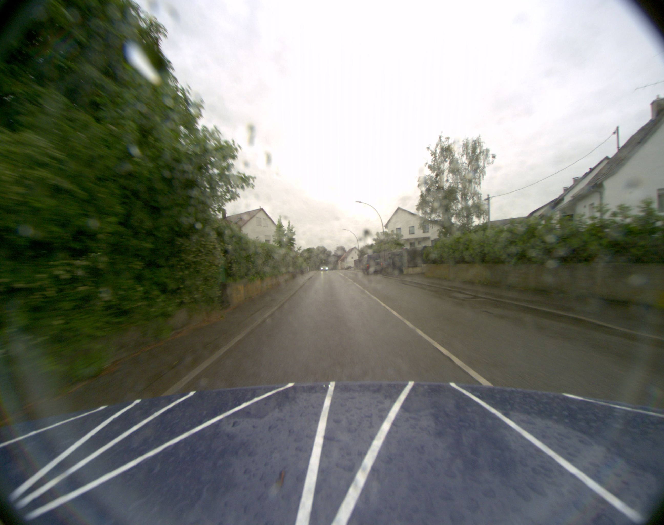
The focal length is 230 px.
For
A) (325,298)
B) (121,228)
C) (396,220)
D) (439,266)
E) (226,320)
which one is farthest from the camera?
(396,220)

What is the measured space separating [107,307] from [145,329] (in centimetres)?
70

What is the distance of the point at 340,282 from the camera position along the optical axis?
67.0 feet

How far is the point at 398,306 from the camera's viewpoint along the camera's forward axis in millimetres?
8787

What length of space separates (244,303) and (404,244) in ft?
95.7

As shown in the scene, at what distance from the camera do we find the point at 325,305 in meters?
9.17

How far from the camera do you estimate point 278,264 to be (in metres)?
16.3

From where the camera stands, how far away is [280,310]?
27.6ft

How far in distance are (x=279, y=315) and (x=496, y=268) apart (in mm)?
9925

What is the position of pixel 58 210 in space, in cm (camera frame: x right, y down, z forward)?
(-416, -83, 353)

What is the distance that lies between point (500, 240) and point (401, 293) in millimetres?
5112

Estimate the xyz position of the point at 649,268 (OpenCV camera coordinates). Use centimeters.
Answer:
(766, 8, 565)

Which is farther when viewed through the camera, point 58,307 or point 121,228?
point 121,228

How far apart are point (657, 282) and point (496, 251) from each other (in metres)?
5.61

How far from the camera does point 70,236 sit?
292cm

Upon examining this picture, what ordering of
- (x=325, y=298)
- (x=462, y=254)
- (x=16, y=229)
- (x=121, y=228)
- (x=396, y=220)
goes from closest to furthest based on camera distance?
(x=16, y=229) → (x=121, y=228) → (x=325, y=298) → (x=462, y=254) → (x=396, y=220)

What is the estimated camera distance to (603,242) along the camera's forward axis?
6.56 meters

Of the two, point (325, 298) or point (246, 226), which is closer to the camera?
point (325, 298)

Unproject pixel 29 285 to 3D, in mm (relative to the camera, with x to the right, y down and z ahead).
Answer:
(-3630, 243, 2781)

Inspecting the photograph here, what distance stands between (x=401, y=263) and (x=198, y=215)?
22532mm

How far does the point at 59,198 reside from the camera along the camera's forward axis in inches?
121

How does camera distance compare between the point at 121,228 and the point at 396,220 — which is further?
the point at 396,220

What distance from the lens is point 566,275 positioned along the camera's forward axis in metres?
7.56
